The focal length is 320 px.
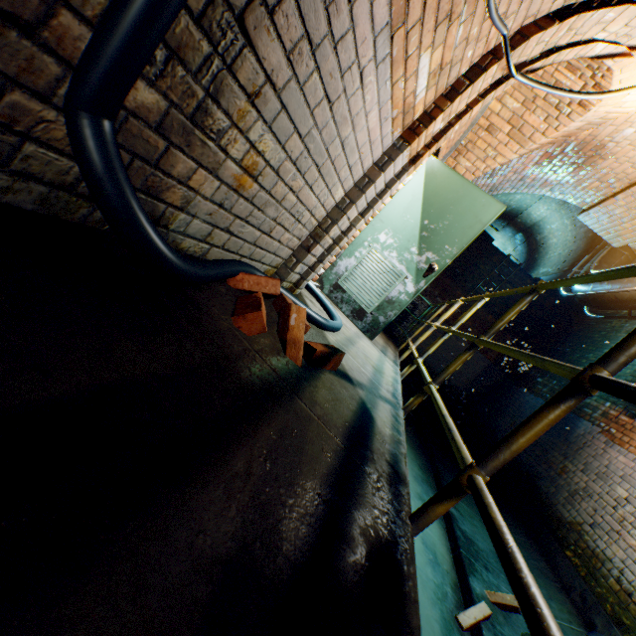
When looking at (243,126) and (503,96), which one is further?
(503,96)

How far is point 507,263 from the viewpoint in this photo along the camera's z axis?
9.77 meters

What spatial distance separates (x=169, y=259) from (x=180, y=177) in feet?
1.32

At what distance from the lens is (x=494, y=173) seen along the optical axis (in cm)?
474

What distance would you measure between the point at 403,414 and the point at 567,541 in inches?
159

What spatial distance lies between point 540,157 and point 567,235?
13090mm

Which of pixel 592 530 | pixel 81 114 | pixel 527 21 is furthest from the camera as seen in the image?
pixel 592 530

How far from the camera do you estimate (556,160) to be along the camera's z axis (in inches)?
173

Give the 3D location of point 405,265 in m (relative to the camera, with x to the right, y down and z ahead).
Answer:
(1.06, -0.63, 3.82)

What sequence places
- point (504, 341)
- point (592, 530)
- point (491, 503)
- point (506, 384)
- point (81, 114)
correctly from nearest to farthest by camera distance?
point (81, 114), point (491, 503), point (592, 530), point (506, 384), point (504, 341)

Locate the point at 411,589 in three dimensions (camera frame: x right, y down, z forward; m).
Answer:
(0.23, 0.68, 0.79)

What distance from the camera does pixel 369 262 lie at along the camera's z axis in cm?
397

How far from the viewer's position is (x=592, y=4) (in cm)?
204

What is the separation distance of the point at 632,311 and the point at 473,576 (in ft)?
24.2

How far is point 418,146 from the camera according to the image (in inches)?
91.5

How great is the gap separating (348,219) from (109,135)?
1.88 metres

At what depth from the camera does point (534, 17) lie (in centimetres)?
201

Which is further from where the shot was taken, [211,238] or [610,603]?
[610,603]

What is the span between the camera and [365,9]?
45.3 inches

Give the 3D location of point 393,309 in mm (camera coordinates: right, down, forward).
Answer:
(902, -102, 3822)

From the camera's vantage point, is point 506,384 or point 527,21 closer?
point 527,21

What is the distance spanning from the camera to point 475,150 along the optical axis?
4059 mm

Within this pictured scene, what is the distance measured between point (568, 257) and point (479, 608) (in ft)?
50.5
